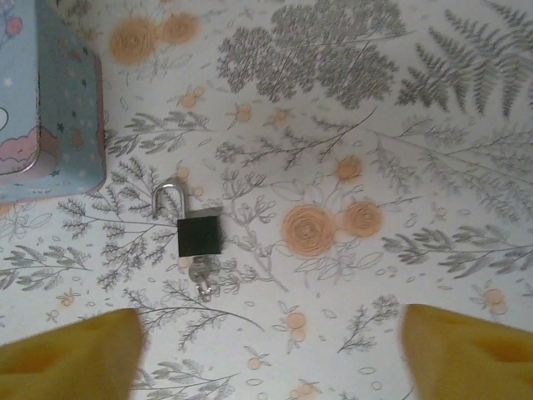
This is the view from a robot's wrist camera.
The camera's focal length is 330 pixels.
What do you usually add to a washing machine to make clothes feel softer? Fabric softener
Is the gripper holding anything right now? No, nothing
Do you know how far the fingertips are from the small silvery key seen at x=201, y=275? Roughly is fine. 15 cm
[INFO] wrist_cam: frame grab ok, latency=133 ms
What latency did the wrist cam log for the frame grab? The wrist cam logged a latency of 133 ms.
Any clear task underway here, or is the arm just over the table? No clear task, just over the table
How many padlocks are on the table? One
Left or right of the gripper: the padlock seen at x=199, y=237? Left
